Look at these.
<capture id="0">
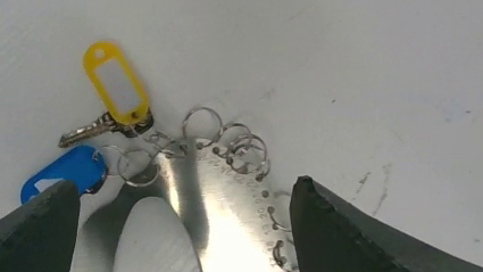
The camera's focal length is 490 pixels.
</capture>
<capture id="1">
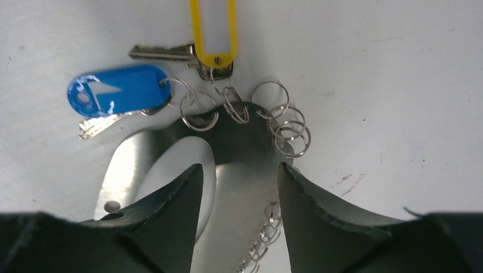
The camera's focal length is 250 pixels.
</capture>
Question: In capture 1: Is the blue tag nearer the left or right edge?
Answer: left

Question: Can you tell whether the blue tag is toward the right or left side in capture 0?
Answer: left

